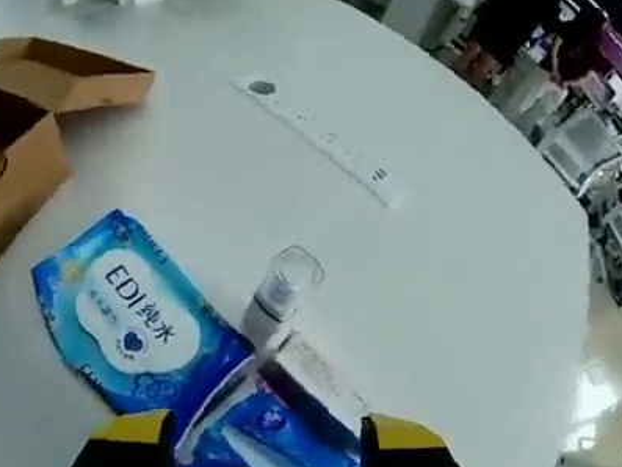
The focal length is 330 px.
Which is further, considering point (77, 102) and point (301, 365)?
point (77, 102)

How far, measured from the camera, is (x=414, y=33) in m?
2.511

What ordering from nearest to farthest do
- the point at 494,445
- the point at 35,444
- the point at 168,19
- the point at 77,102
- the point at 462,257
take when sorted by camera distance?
the point at 35,444 → the point at 77,102 → the point at 494,445 → the point at 462,257 → the point at 168,19

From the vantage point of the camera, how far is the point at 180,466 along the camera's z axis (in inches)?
6.97

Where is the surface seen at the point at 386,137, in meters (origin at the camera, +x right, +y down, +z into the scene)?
(0.117, -0.147, 0.485)

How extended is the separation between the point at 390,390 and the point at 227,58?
0.519 meters

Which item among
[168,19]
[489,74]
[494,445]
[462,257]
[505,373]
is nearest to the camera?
[494,445]

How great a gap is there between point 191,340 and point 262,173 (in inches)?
8.30

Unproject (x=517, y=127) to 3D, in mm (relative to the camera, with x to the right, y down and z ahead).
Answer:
(1618, -837, 2117)

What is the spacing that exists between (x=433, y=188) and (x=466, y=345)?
8.84 inches

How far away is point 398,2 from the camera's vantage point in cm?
241.5

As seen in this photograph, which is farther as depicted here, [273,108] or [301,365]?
[273,108]

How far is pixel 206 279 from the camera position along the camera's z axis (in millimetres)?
285

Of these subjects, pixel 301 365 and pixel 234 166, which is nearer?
pixel 301 365

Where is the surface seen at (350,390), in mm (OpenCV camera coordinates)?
(30, 110, 215)

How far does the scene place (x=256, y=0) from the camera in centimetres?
65.9

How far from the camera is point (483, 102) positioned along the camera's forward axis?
0.745 metres

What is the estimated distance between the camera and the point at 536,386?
0.348 metres

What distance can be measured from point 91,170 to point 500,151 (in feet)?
2.420

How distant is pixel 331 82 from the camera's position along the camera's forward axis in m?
0.521

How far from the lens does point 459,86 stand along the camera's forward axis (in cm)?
73.6

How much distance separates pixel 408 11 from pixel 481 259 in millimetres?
2926

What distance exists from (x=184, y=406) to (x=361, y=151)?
377mm
